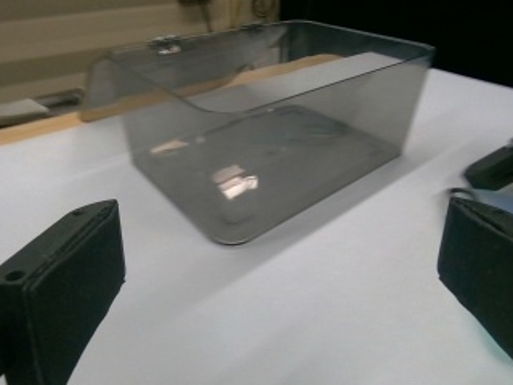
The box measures 247 mm across.
